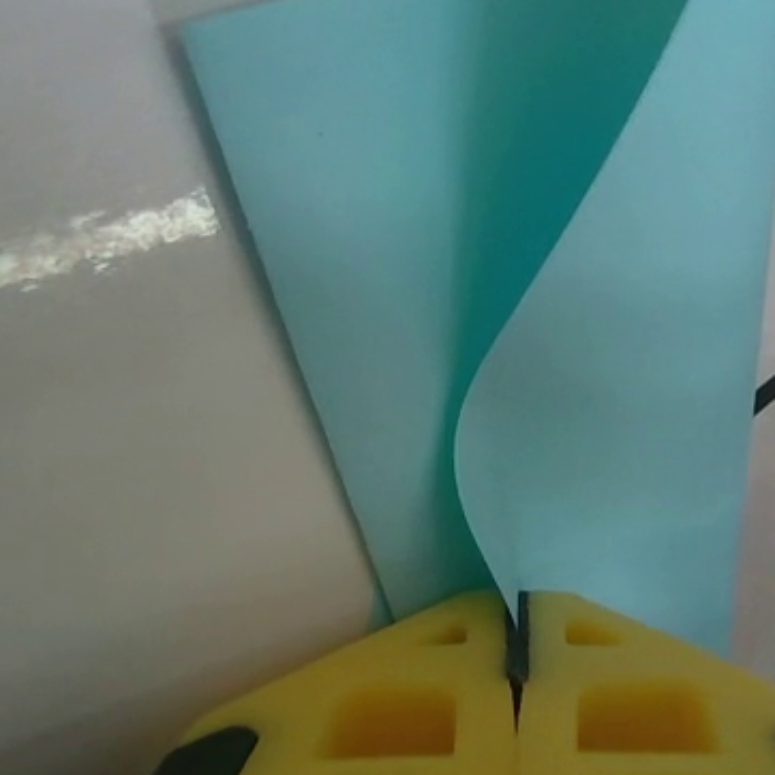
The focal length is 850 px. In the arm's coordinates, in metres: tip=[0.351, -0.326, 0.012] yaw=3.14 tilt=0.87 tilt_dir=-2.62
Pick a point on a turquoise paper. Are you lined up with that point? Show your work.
Turquoise paper: at (502, 157)
Where the gripper would land if it went straight down: (489, 620)
Gap right in the picture ≈ -0.003 m
Gap up in the picture ≈ 0.052 m
Picture right, in the arm's axes = (cos(yaw), sin(yaw)) = (cos(3.14), sin(3.14)) = (-1.000, 0.002)
Picture up, in the arm's axes = (-sin(yaw), cos(yaw)) = (-0.002, -1.000)
Move = gap right × picture right + gap up × picture up = -0.003 × (-1.000, 0.002) + 0.052 × (-0.002, -1.000) = (0.003, -0.052) m
Goal = tip + move = (0.351, -0.326) + (0.003, -0.052) = (0.354, -0.378) m
Length of the move = √(0.003² + (-0.052)²) = 0.052 m
Lined up (within 0.02 m)? 0.052 ≥ 0.02, so no
